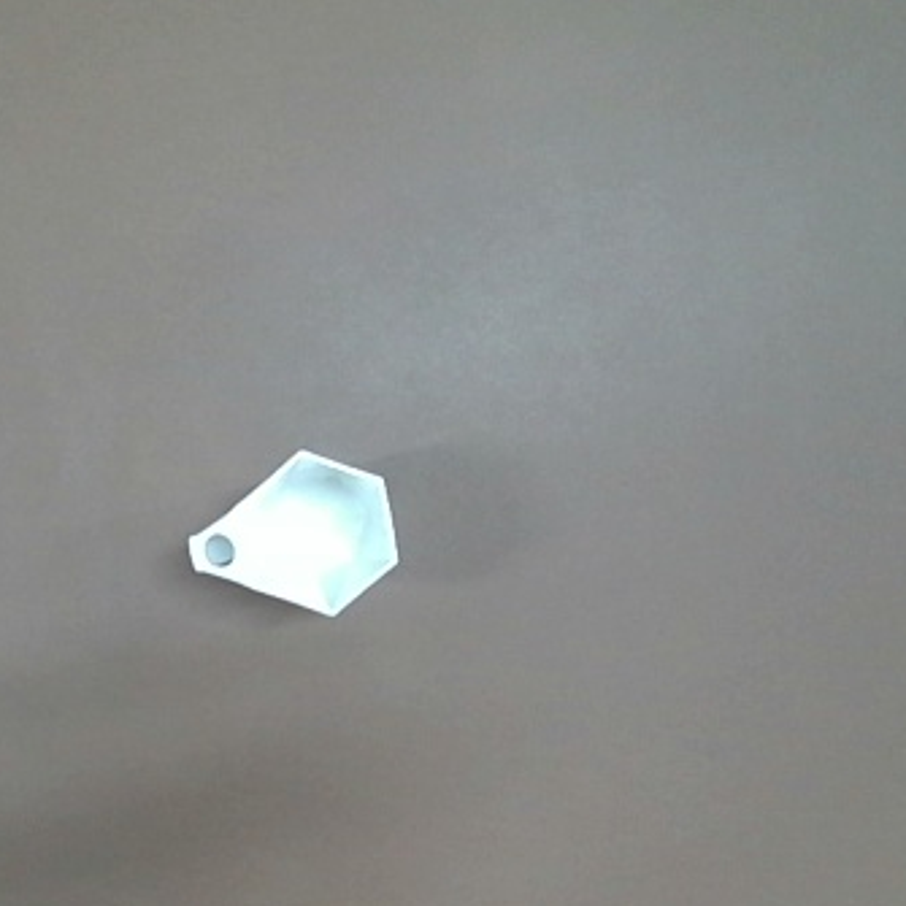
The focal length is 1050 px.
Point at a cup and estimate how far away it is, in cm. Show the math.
Position in the image: (296, 534)
Endpoints: (235, 505), (396, 562)
Apparent span = √((396 - 235)² + (562 - 505)²) = 171 px
True span ≈ 9.4 cm
Depth = focal length · true span / apparent span = 1050 · 9.4 / 171 = 57.7 cm
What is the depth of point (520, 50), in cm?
59.3
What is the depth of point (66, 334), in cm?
62.0
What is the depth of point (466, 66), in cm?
59.4
